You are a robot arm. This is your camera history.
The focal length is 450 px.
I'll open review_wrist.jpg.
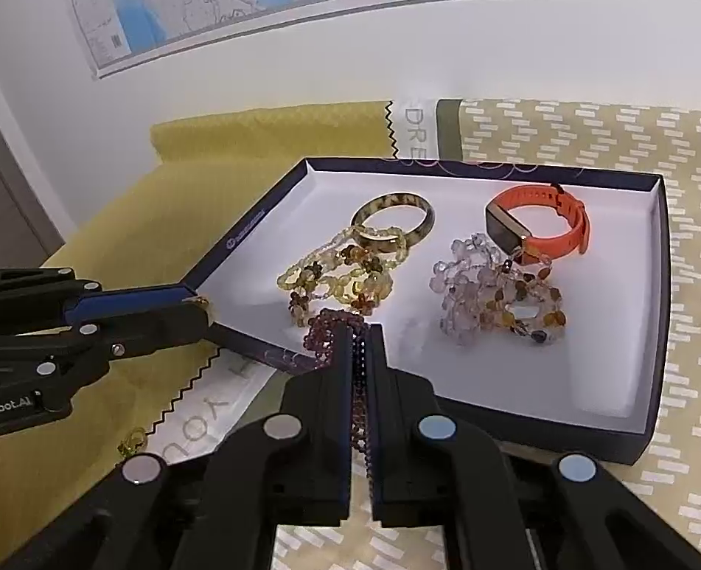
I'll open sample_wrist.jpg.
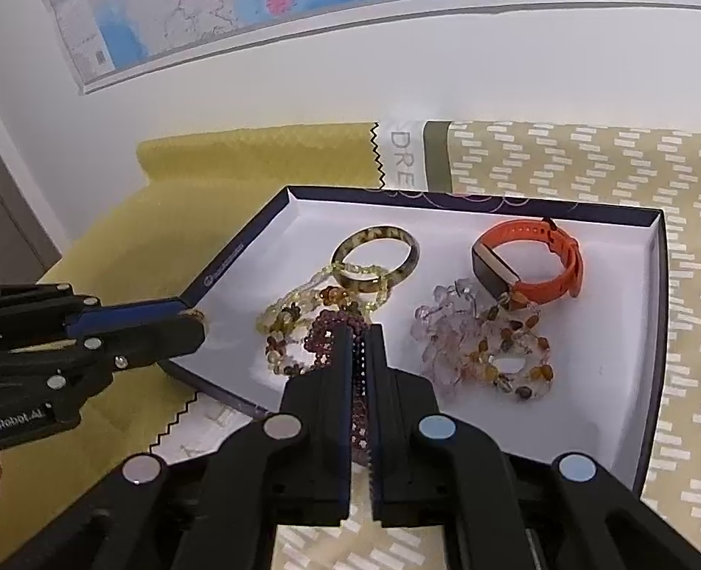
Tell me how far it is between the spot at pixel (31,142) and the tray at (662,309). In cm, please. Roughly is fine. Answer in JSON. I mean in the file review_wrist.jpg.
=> {"value_cm": 152}
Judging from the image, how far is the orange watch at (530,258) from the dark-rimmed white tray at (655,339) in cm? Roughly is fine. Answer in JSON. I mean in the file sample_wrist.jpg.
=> {"value_cm": 10}
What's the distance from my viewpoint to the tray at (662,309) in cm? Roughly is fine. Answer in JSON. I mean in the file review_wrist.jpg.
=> {"value_cm": 19}
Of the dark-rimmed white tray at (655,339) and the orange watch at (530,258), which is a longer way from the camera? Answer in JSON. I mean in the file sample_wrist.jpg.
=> {"value": "orange watch"}
